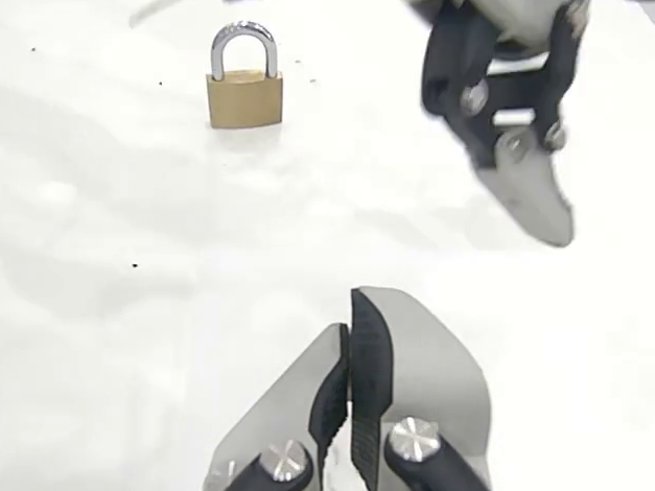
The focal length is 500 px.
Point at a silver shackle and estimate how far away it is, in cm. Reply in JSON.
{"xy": [230, 31], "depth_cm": 27.4}
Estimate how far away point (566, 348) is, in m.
0.257
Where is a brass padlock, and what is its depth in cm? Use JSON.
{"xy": [249, 96], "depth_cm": 29.7}
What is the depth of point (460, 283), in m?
0.270
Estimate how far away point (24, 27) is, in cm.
34.8
